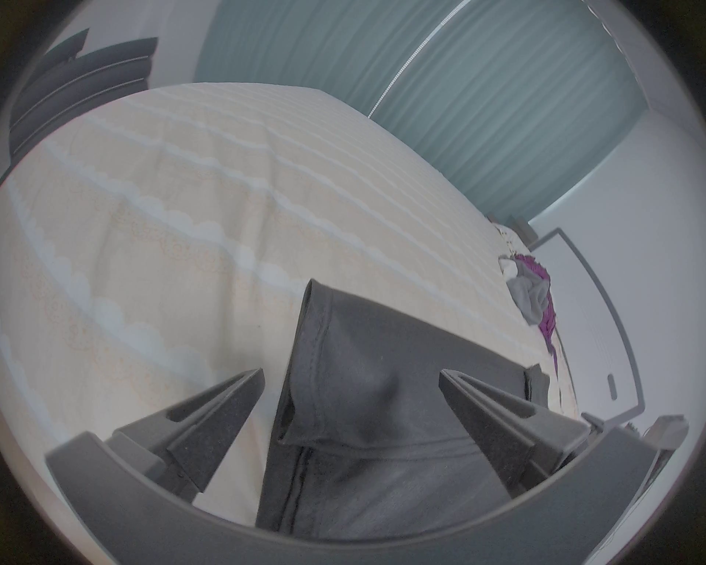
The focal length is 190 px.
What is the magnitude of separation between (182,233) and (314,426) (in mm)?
146

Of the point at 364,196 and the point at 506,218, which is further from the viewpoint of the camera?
the point at 506,218

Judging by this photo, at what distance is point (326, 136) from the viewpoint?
1.069 ft

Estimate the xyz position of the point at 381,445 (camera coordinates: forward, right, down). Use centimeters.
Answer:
(9.3, 1.8, 9.8)

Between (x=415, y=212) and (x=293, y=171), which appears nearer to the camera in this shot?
(x=293, y=171)

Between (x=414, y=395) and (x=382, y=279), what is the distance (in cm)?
10.8

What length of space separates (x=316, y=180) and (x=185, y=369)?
0.738 feet

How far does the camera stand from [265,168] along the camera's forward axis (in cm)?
17.6

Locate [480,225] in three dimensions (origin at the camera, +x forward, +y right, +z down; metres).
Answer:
(0.762, 0.592, -0.264)

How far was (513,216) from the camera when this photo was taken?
1427 mm

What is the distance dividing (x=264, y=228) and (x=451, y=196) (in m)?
0.824

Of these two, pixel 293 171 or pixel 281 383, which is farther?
pixel 293 171

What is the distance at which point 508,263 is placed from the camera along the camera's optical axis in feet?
1.731

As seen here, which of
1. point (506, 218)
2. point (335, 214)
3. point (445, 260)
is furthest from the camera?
point (506, 218)

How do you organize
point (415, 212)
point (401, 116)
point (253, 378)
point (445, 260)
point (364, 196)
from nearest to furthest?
1. point (253, 378)
2. point (364, 196)
3. point (445, 260)
4. point (415, 212)
5. point (401, 116)

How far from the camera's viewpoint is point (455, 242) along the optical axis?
0.377m

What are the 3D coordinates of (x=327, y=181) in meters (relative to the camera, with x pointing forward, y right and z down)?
(0.228, -0.032, -0.131)

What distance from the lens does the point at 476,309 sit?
27.3cm

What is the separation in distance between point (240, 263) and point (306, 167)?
17.1 centimetres

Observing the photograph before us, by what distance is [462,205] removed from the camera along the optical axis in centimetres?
75.1

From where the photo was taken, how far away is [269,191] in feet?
0.536

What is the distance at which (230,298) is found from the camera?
0.103 meters

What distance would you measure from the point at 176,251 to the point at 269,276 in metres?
0.065
